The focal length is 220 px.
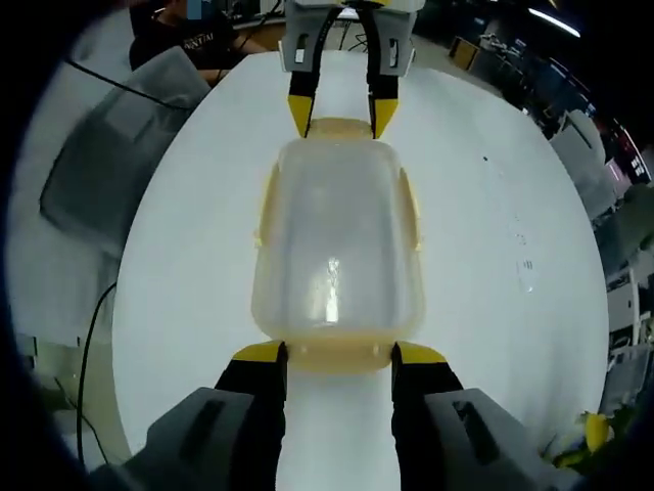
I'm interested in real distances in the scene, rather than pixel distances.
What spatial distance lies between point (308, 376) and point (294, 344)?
9.1 cm

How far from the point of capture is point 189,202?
23.1 cm

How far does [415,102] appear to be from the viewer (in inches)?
14.07

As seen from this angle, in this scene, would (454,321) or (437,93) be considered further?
(437,93)

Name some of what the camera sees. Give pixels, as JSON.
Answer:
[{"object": "person", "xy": [189, 37]}]

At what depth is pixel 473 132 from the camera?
34.4cm

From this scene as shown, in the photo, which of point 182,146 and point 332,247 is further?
point 182,146

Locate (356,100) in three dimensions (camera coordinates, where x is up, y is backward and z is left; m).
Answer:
(0.276, -0.334, -0.040)

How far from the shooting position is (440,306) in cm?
20.6

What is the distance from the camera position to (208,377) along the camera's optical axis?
0.160 metres

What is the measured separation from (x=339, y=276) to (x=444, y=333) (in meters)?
0.131

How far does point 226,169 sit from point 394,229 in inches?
9.03

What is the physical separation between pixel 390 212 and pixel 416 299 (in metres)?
0.091

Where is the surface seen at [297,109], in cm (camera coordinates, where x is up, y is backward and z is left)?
(11.7, -15.3, 3.1)

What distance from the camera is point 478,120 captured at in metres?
0.378

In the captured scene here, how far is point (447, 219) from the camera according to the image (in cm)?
24.7

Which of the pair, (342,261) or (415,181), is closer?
(342,261)

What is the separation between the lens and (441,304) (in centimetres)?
20.7
